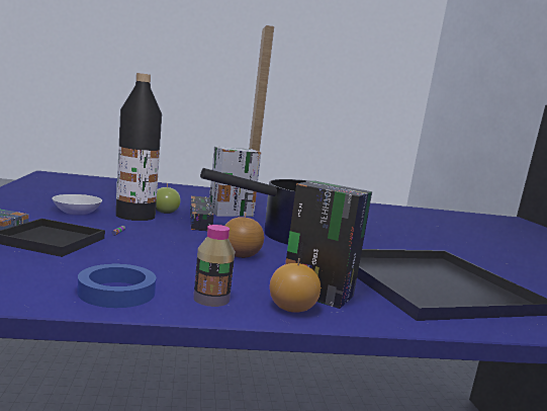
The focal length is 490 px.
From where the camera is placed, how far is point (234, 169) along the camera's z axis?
1194mm

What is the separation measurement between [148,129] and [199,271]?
18.62 inches

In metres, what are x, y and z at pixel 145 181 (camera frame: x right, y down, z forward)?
(-0.279, -0.051, 1.052)

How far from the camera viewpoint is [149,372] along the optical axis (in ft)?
6.003

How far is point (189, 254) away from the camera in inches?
34.58

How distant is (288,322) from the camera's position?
0.648 metres

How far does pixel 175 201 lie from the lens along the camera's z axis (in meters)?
1.140

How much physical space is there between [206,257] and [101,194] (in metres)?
0.725

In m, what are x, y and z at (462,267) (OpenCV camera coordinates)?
(0.390, 0.129, 1.008)

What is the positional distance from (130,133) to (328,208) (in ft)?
1.700

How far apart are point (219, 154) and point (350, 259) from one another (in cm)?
57.5

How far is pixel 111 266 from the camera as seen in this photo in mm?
701

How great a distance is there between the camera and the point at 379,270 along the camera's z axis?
3.015ft

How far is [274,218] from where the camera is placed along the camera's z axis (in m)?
1.045
